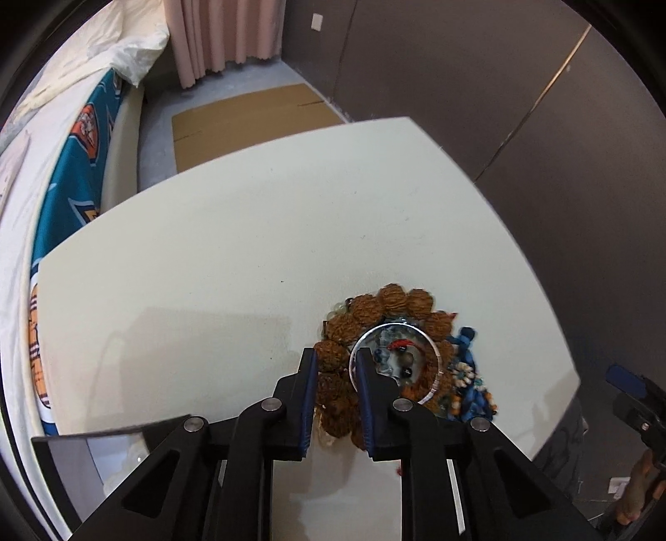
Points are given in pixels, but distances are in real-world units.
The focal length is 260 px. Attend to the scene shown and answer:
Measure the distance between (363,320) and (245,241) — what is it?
9.4cm

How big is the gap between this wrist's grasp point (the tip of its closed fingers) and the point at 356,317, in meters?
0.03

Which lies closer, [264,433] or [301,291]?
[264,433]

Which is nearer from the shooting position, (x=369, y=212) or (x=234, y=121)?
(x=369, y=212)

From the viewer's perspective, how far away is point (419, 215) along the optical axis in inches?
7.70

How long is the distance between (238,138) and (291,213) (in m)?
0.86

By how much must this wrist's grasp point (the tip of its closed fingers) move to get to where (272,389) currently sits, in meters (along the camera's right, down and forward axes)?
(-0.036, 0.023, 0.006)

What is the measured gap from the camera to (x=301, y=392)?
0.278ft

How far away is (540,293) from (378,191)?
18.4cm

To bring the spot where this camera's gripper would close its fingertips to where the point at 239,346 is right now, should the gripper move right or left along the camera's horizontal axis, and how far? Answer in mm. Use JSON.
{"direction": "left", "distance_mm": 56}

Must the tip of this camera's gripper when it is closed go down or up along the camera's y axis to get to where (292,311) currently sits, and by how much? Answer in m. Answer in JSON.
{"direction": "up", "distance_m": 0.021}

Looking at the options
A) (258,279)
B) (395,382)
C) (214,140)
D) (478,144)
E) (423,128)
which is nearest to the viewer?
(395,382)

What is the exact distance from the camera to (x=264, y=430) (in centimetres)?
6.5

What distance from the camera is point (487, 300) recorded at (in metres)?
0.18

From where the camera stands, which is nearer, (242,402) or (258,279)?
(242,402)

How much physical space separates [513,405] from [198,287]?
0.810ft

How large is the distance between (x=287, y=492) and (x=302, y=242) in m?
0.16

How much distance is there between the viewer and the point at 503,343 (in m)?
0.17

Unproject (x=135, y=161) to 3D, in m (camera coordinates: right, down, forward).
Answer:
(-0.639, -0.410, 0.556)

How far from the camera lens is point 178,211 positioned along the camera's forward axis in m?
0.16

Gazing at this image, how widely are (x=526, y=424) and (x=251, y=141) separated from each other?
1024mm

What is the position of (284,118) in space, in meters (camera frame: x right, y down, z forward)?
(-0.204, -0.694, 0.860)

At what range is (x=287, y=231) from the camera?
17.2 centimetres

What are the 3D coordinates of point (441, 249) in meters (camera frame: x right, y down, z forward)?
(0.084, -0.032, 0.188)

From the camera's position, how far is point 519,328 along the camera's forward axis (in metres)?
0.17

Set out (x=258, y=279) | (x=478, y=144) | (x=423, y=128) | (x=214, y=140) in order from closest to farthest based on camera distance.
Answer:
(x=258, y=279), (x=478, y=144), (x=423, y=128), (x=214, y=140)

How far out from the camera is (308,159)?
0.20 meters
